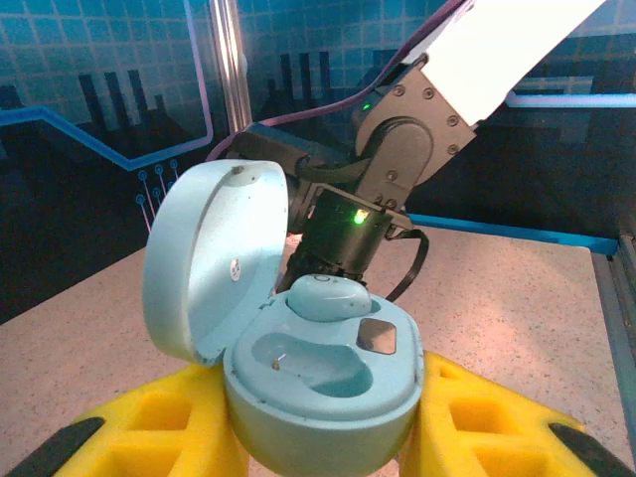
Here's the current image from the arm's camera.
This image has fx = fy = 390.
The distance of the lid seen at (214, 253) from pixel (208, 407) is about 31 millimetres.
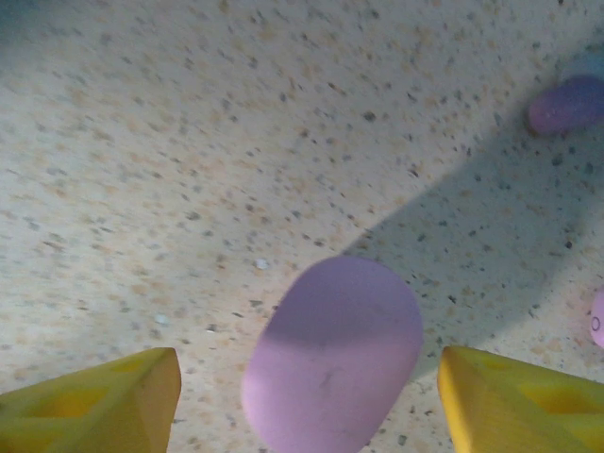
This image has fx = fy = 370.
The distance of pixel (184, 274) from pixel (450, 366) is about 90 millimetres.
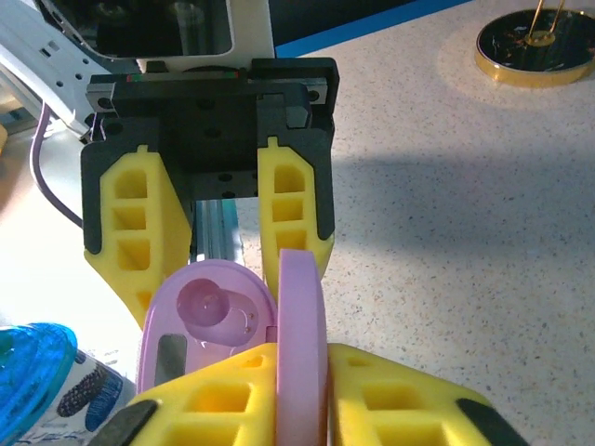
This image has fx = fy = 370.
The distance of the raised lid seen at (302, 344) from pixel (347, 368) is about 13 millimetres.
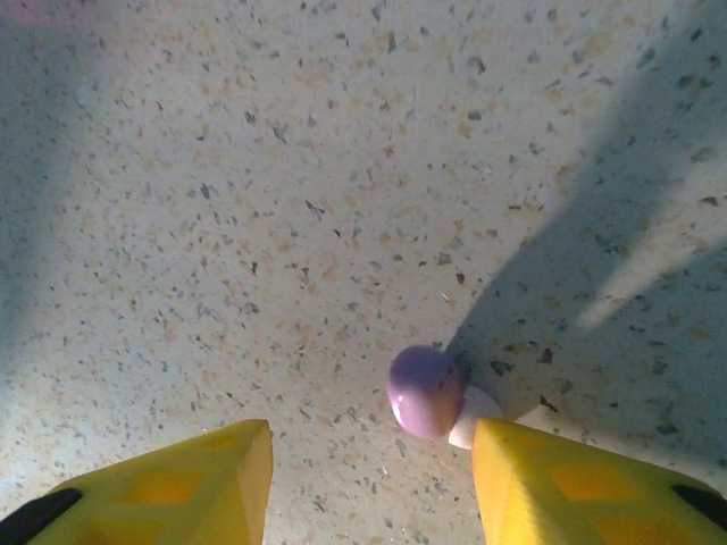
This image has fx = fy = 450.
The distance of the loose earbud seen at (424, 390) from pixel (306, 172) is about 63 millimetres.
